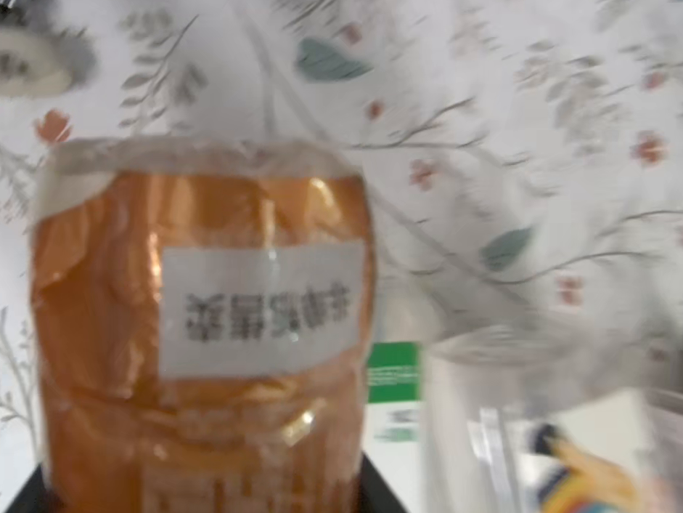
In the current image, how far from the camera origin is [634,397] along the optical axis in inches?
7.03

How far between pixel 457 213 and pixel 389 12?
0.280ft

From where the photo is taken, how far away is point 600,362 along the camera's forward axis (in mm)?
270

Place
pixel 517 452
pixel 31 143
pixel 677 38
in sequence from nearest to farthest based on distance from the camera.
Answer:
1. pixel 31 143
2. pixel 517 452
3. pixel 677 38

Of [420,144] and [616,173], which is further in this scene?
[616,173]

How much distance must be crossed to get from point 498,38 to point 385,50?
0.189 ft

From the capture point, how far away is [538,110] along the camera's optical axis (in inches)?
9.84

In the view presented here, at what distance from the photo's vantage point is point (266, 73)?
187 millimetres

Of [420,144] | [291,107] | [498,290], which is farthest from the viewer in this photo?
[498,290]

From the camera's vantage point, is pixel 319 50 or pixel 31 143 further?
pixel 319 50

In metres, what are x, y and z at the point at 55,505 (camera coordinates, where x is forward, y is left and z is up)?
(0.065, 0.040, -0.033)

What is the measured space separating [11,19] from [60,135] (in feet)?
0.13

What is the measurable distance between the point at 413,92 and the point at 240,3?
8.2cm

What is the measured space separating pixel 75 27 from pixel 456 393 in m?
0.17

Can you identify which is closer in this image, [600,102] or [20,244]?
[20,244]

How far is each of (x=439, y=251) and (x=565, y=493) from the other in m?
0.09

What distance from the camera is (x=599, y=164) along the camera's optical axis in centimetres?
26.7

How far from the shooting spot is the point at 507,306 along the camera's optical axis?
0.24m

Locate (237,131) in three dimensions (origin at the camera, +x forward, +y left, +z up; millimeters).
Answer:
(182, 40, 45)

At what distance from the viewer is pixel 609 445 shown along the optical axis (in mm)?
175

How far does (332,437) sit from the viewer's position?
7.0 centimetres

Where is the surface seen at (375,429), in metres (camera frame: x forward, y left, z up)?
(0.171, -0.008, -0.050)

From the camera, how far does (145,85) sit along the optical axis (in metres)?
0.16
